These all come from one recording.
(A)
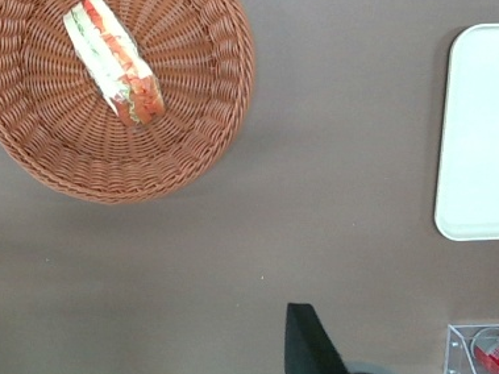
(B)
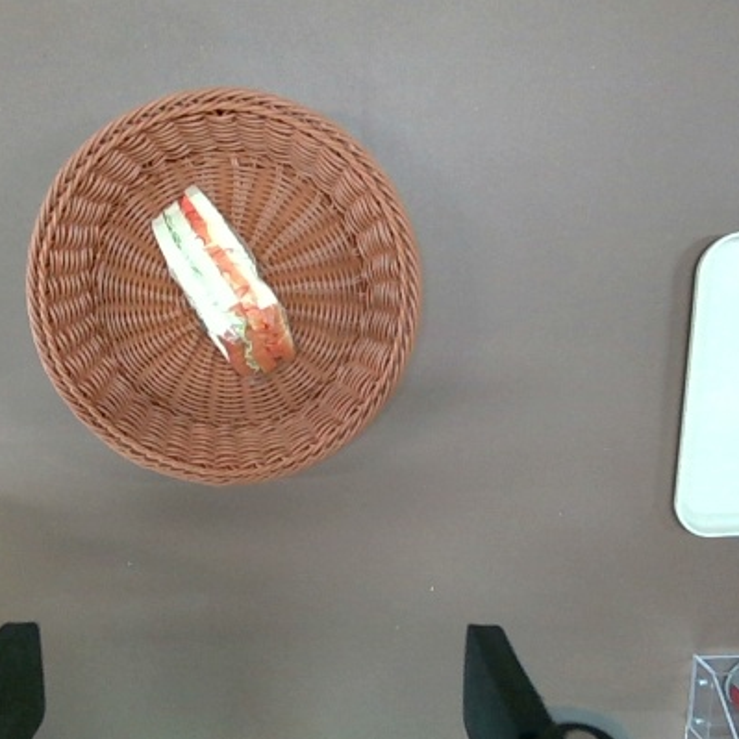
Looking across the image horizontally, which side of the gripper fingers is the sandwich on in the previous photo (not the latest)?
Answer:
left
